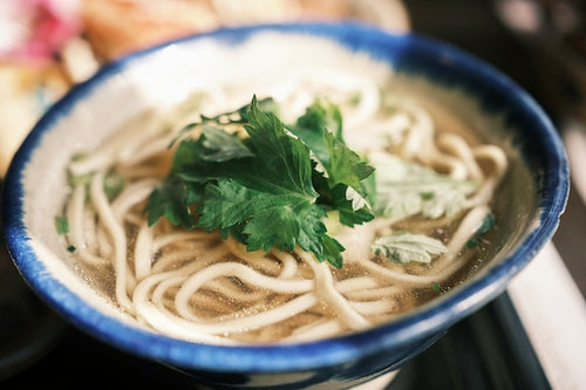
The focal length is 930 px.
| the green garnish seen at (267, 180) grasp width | 0.066 m. |
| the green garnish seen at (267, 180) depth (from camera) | 0.298 m. |
